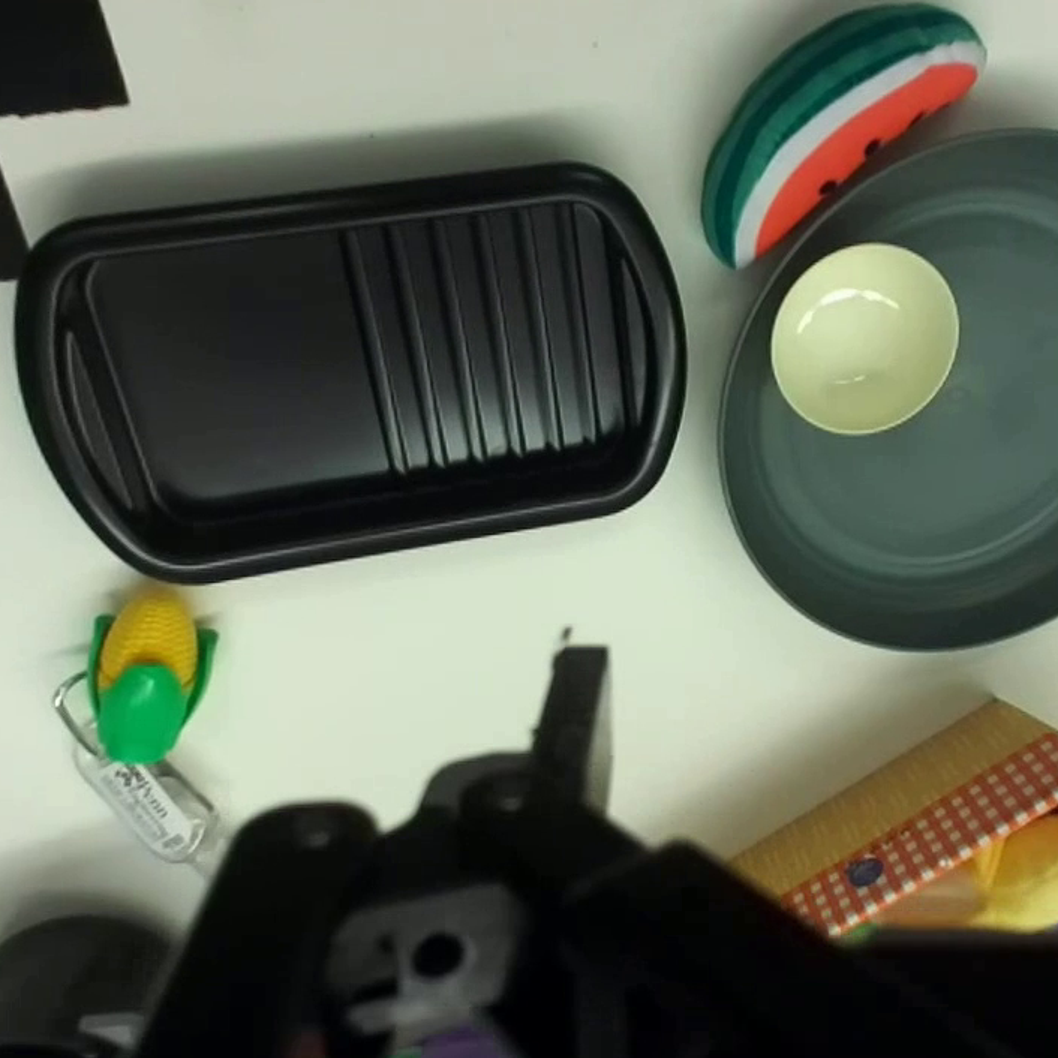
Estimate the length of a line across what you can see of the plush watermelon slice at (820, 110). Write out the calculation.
Actual size ≈ 5.2 cm
Endpoints: (779, 58), (863, 164)
Size in pixels = √((863 − 779)² + (164 − 58)²) = 135 px
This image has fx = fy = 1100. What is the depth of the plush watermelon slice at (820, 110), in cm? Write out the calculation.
Distance from the camera = focal length × actual size ÷ size in pixels = 1100 × 5.2 ÷ 135 = 42.4 cm
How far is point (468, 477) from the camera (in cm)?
50.7
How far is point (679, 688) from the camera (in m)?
0.583
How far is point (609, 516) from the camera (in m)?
0.530
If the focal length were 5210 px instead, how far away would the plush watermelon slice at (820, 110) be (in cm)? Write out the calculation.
Distance from the camera = focal length × actual size ÷ size in pixels = 5210 × 5.2 ÷ 135 = 200.7 cm
